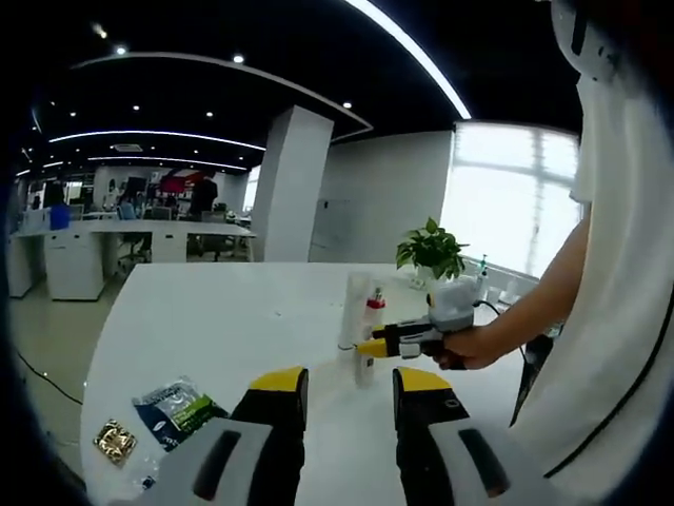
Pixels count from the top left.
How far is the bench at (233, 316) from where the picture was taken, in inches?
19.6 in.
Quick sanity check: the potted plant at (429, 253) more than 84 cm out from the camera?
Yes.
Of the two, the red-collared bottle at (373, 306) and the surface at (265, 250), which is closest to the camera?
The red-collared bottle at (373, 306).
